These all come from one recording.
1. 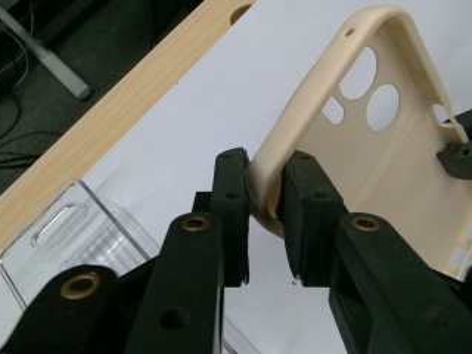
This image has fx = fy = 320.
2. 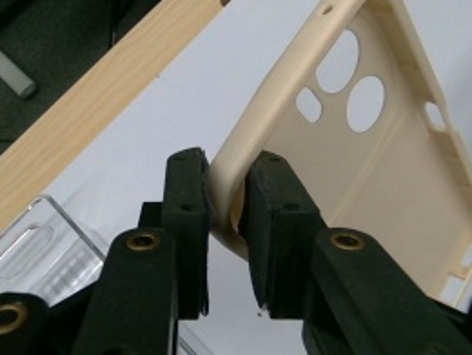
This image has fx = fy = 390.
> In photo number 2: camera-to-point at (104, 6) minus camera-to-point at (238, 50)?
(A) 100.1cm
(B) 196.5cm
(A) 100.1cm
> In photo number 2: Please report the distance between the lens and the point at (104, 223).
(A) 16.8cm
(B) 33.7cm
(B) 33.7cm
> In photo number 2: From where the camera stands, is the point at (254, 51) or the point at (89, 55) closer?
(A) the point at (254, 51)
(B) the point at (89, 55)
(A) the point at (254, 51)
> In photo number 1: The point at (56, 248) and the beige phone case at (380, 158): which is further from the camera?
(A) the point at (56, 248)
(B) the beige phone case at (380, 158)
(A) the point at (56, 248)
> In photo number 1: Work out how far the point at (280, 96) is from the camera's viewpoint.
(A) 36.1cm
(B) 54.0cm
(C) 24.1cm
(A) 36.1cm
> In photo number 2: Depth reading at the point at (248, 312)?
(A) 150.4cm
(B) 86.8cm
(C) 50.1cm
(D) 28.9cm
(D) 28.9cm
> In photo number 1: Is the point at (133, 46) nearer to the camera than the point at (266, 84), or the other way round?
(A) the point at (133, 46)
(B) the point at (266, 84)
(B) the point at (266, 84)
